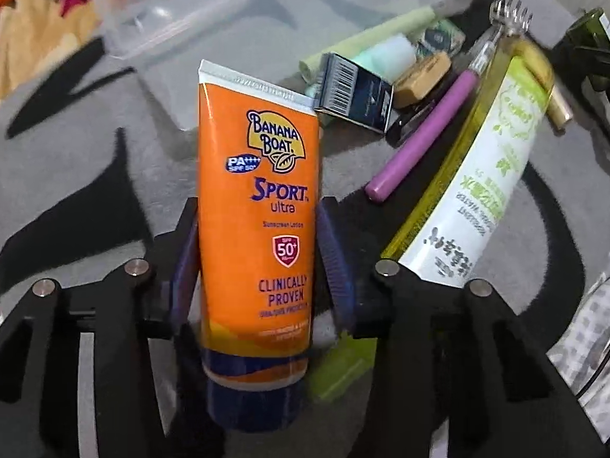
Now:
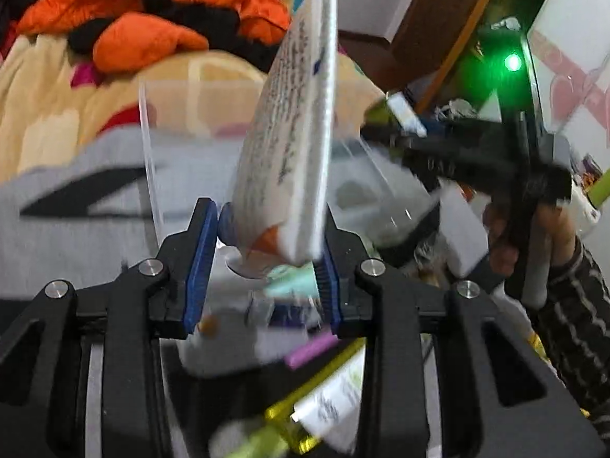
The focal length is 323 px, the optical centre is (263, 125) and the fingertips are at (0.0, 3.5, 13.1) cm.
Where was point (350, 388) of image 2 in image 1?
[469, 204]
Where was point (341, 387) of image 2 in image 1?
[458, 209]
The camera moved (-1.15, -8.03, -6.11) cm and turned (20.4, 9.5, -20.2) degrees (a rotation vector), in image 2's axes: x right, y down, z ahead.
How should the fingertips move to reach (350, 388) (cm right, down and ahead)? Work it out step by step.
Same point in image 1: (469, 204)
Lens distortion: too large to triangulate
Depth by eye ≈ 15.9 cm
Right of the camera ≈ 5.9 cm
Down from the camera ≈ 17.9 cm
Offset = (right, down, depth) − fingertips = (5.9, 17.9, 15.9) − (0.0, 3.5, 13.1) = (5.9, 14.4, 2.8) cm
Would closing now pinch that exact spot? no
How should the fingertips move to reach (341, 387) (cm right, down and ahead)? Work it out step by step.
Same point in image 1: (458, 209)
Lens distortion: too large to triangulate
Depth by eye ≈ 15.9 cm
Right of the camera ≈ 5.2 cm
Down from the camera ≈ 17.7 cm
Offset = (right, down, depth) − fingertips = (5.2, 17.7, 15.9) − (0.0, 3.5, 13.1) = (5.2, 14.2, 2.8) cm
Would closing now pinch that exact spot? no
